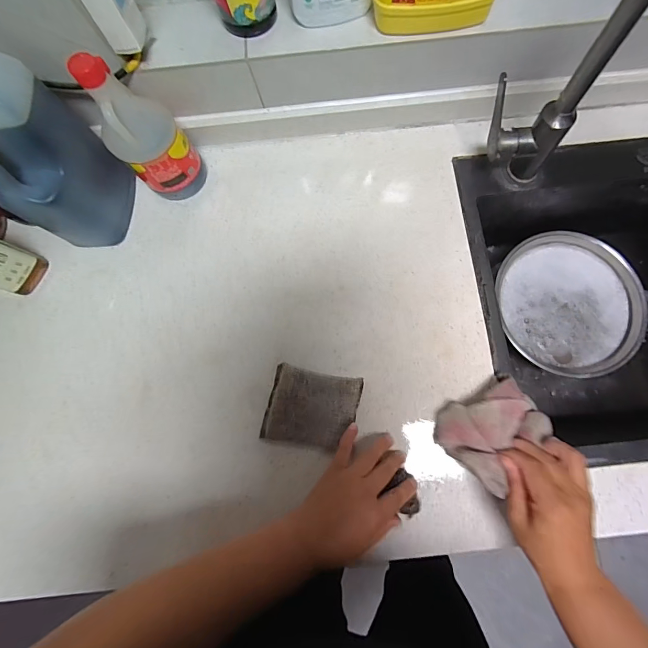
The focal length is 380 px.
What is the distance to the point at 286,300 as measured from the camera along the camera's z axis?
21.34 inches

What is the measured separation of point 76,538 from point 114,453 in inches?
4.18

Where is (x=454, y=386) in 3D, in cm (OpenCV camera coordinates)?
(17.4, 7.9, 49.8)

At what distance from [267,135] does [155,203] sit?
8.03 inches

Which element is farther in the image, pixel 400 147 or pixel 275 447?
pixel 400 147

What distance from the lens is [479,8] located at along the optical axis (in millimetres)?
406

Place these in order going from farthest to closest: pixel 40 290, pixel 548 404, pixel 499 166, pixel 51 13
pixel 548 404
pixel 40 290
pixel 499 166
pixel 51 13

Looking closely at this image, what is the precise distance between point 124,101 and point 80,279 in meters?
0.276

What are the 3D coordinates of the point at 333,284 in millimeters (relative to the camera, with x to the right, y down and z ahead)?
(17, -58, 536)

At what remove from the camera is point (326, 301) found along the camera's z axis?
0.533 meters

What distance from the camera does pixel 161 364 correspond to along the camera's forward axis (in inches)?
21.31

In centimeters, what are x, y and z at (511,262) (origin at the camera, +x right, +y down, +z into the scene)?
(35.0, -11.5, 66.9)

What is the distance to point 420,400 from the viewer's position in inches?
19.73

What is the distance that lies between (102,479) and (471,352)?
499mm

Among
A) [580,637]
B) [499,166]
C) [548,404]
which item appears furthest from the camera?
[548,404]

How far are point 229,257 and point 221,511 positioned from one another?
1.074ft

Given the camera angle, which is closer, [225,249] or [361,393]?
[361,393]

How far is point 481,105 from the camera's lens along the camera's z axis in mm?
538

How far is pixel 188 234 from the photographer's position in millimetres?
574

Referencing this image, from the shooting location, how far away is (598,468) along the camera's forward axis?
18.49 inches

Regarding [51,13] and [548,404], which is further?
[548,404]

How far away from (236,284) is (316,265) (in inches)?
4.65

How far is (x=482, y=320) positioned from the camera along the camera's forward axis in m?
0.509
